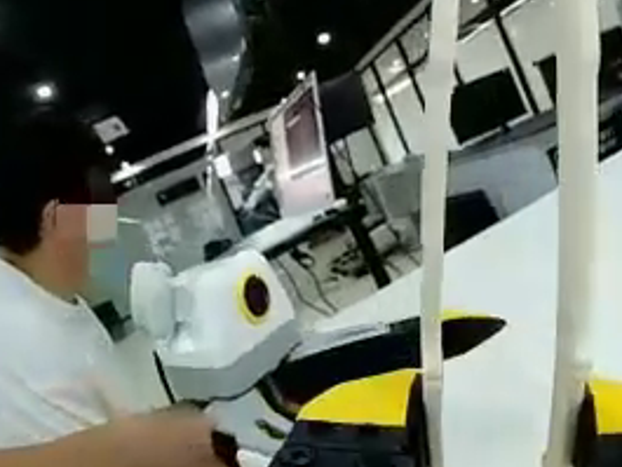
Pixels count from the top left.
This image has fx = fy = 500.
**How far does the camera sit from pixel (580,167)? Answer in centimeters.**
I'd say 7.3 cm.

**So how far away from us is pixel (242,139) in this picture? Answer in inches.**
The depth is 214.6 in.

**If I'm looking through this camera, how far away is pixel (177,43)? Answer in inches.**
Pixel (177,43) sits about 170.4 in away.

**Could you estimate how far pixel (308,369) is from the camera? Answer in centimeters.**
Around 27.7 cm.

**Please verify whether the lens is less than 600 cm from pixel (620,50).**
Yes

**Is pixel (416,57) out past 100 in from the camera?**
Yes

